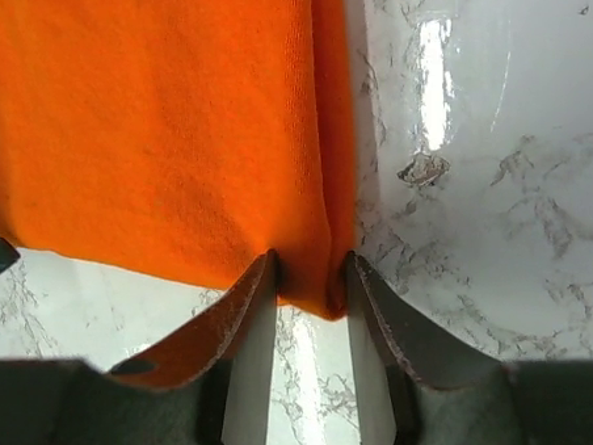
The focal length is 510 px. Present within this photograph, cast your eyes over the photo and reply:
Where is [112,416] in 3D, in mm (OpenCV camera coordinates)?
(-14, 15, 41)

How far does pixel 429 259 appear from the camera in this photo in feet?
0.448

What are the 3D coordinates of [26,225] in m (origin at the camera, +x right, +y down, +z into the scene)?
(-0.120, 0.001, 0.232)

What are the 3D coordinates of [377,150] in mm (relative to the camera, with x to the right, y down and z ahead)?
(21, -19, 134)

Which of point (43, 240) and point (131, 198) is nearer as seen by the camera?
point (131, 198)

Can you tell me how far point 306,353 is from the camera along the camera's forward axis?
18.0 cm

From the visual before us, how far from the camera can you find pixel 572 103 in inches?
4.02

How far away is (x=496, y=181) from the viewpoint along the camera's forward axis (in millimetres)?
118

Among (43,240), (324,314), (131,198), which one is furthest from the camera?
(43,240)

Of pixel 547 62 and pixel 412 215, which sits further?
pixel 412 215

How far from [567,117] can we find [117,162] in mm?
144

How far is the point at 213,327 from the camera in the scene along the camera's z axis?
95 mm

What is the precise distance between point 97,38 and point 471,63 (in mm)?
123

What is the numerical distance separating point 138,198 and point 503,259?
12.2cm

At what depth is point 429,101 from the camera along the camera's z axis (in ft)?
0.394

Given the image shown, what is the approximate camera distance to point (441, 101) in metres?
0.118

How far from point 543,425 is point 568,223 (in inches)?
3.66

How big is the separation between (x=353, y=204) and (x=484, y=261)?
0.123ft

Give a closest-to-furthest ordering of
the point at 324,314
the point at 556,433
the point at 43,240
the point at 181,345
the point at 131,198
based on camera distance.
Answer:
the point at 556,433 → the point at 181,345 → the point at 324,314 → the point at 131,198 → the point at 43,240

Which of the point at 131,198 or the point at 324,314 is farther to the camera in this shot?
the point at 131,198

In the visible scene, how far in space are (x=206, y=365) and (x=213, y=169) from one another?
0.090 meters

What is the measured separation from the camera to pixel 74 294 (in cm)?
26.9

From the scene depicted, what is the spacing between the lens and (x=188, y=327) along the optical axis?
9.6 centimetres
